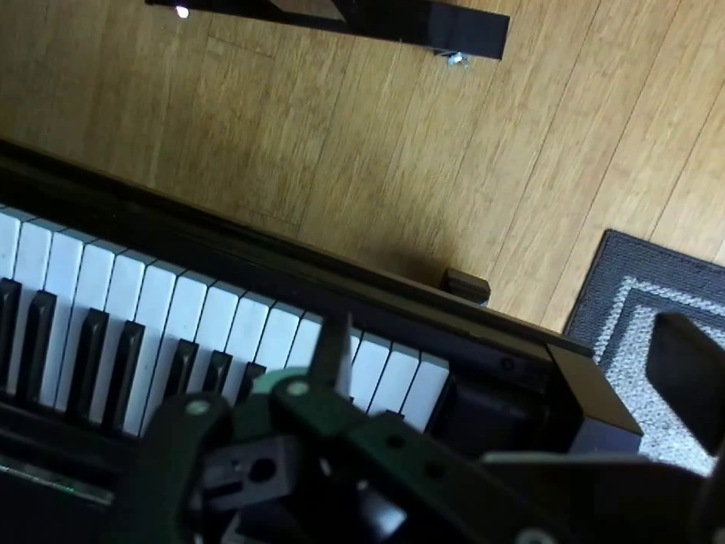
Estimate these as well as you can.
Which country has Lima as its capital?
Peru
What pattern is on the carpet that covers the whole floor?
The floor is mostly bare wood planks rather than carpet.
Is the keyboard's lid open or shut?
Open
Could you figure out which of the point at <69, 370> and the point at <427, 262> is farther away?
The point at <427, 262> lies farther out.
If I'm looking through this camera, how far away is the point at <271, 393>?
Estimated at 0.116 metres.
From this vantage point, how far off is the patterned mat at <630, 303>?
Maybe 1.105 metres.
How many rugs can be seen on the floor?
There is one rug on the floor.
